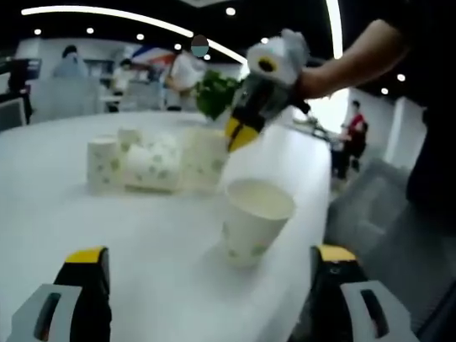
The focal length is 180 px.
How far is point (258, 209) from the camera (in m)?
0.186
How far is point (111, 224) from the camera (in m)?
0.202
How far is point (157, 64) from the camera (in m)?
4.751
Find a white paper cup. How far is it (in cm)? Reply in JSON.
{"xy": [151, 168], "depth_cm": 26.3}
